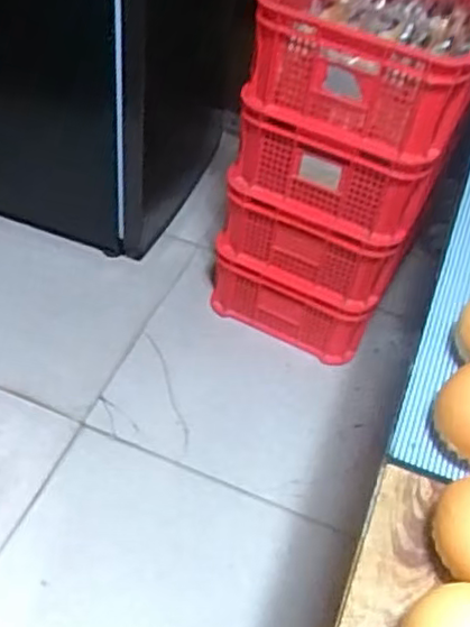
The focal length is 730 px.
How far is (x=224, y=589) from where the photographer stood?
4.037 feet

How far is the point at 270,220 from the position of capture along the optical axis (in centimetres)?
139.3

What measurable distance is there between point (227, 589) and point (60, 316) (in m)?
0.68

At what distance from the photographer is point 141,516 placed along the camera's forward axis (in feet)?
4.29

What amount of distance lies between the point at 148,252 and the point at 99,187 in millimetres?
188

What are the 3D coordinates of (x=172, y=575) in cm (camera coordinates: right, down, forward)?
(-10.9, 45.3, 124.1)

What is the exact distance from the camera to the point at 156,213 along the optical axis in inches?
73.49

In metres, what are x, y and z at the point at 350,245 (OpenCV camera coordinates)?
(0.212, -0.126, 1.356)

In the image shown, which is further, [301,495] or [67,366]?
[67,366]

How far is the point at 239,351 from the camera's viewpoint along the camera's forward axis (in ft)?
5.23

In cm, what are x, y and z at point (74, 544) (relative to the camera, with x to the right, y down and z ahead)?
(-28.3, 40.7, 126.2)

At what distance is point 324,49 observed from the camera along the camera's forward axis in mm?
1175

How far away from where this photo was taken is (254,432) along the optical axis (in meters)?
1.45

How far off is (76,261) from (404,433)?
3.878 feet

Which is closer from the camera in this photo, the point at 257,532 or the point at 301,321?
the point at 257,532

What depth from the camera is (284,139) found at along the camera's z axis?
1287mm

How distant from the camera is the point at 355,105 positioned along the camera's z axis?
1194 millimetres

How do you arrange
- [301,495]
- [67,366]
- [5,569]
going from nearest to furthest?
[5,569], [301,495], [67,366]

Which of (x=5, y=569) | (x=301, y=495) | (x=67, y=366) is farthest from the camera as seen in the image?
(x=67, y=366)

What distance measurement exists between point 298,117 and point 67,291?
2.176ft

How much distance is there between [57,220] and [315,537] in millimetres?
970

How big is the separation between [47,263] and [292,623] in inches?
37.49

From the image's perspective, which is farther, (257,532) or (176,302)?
(176,302)
